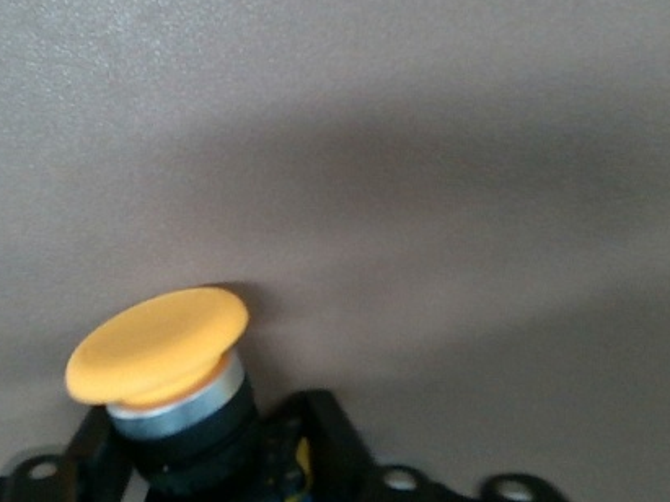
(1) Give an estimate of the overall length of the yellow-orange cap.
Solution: 4.0 centimetres
